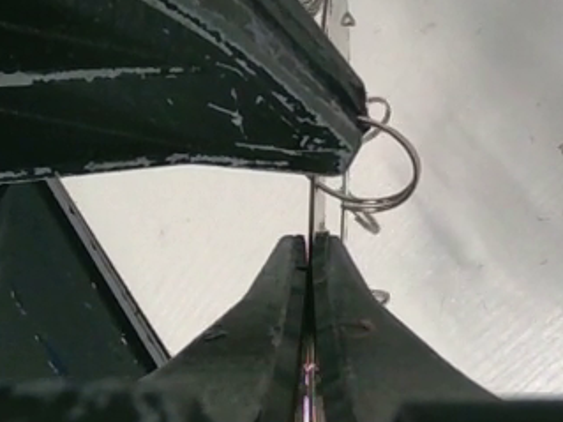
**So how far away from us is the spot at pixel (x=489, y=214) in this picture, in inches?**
Estimated at 12.3 in.

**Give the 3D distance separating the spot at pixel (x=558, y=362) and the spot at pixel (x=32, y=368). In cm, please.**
Approximately 34.4 cm.

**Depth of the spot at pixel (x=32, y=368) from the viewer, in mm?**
508 mm.

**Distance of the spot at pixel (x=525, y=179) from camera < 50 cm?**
Yes.

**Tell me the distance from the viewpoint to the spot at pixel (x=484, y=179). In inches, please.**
About 12.3 in from the camera.

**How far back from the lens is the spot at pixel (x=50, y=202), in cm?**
I'd estimate 49.1 cm.

